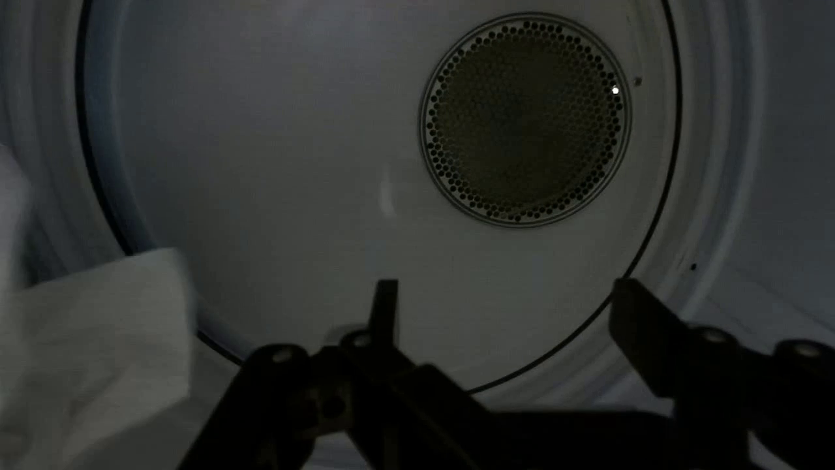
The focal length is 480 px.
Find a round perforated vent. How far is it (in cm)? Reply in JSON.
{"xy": [522, 121], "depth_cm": 47.0}
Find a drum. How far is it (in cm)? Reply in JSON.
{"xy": [723, 118], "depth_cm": 41.1}
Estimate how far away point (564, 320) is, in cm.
50.6
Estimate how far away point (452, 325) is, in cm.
52.2
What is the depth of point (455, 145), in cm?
47.9
